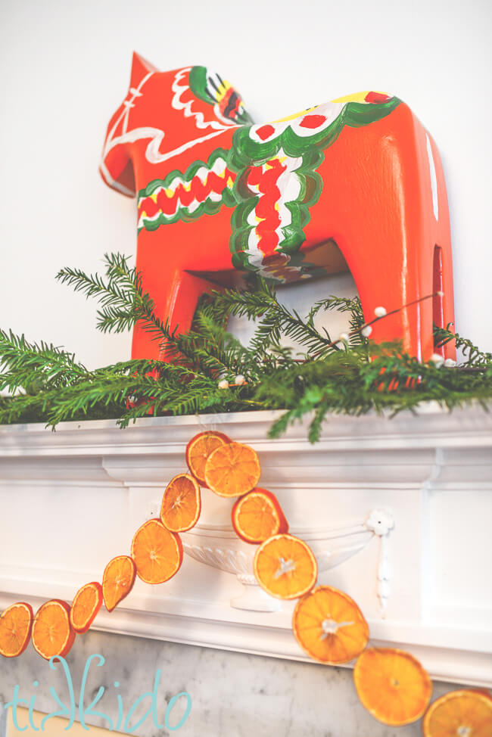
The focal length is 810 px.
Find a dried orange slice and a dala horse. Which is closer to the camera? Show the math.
Dried orange slice: pixel (329, 626), depth ≈ 64.8 cm
Dala horse: pixel (281, 199), depth ≈ 80.4 cm
Comparison: 64.8 < 80.4
Answer: dried orange slice
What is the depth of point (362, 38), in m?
0.93
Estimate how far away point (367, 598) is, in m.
0.71
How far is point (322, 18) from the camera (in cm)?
96.1
